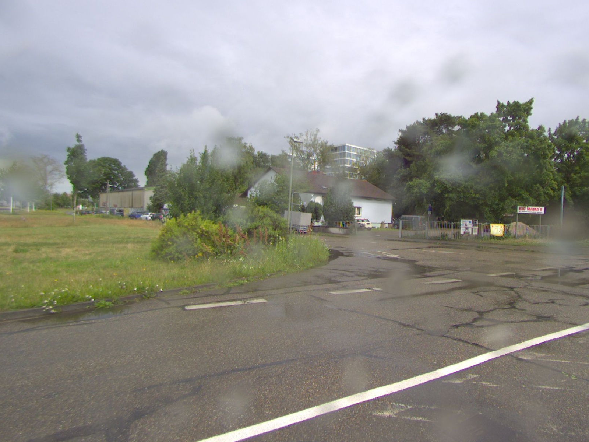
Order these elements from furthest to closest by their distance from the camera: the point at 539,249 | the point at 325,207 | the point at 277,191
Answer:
the point at 277,191 > the point at 325,207 > the point at 539,249

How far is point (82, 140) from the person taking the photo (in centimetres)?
2839

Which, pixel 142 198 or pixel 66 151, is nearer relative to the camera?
pixel 66 151

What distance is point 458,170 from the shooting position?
2542cm

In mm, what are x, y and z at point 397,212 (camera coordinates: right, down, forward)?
(18678, -1456, 65024)

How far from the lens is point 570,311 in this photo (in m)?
6.25

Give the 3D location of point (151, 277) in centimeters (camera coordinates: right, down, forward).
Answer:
(-294, 111, 755)

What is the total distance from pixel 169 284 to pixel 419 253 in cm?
1256

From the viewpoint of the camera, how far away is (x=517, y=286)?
8878mm

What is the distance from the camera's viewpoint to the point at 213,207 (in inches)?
579

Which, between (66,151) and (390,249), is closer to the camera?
(390,249)

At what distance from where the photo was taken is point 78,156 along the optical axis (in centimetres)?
2722

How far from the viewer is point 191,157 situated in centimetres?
1331

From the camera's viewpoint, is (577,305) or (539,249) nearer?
(577,305)

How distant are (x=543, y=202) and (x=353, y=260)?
2204 cm

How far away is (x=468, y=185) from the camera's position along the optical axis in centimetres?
2514

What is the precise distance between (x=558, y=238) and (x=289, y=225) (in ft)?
65.1

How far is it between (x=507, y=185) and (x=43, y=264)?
2742cm

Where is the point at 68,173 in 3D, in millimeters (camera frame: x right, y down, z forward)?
(-16667, -3352, 27437)

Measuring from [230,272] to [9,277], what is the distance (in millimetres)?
4325

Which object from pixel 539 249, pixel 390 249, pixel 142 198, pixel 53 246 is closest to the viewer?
pixel 53 246

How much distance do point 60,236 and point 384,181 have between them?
6194cm

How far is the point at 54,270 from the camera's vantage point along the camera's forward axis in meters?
8.00
